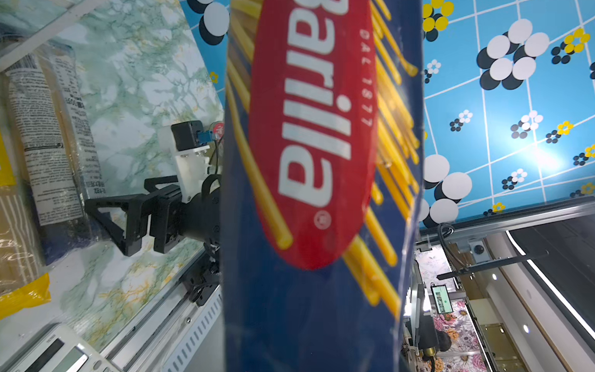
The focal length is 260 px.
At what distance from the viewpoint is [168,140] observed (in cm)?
32.2

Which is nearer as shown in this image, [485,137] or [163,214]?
[163,214]

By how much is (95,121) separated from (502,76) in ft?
2.76

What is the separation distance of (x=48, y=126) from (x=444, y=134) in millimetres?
778

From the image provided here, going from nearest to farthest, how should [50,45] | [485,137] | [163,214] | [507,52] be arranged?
[163,214]
[50,45]
[507,52]
[485,137]

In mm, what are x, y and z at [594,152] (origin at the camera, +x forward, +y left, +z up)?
(586, -736, 77)

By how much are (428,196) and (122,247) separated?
2.387 feet

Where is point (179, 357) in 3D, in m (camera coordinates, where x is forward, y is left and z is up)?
(0.450, 0.193, -0.264)

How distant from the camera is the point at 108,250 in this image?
396 millimetres

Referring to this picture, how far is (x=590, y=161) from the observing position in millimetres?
595

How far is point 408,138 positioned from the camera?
2.48 inches

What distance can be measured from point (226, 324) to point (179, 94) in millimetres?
635

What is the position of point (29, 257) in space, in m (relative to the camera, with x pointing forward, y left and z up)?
(0.293, 0.279, -0.069)

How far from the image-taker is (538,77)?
56.6 cm

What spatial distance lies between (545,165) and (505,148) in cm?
10.7

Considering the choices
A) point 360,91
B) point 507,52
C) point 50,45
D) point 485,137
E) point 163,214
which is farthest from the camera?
point 485,137

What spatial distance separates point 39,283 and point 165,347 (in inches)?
8.30

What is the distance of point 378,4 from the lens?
0.06 meters

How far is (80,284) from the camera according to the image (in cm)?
35.7

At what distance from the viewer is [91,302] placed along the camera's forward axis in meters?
0.36

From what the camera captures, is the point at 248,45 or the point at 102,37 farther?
the point at 102,37

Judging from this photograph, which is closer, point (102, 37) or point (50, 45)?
point (50, 45)

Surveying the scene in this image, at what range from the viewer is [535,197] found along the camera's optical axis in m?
0.66
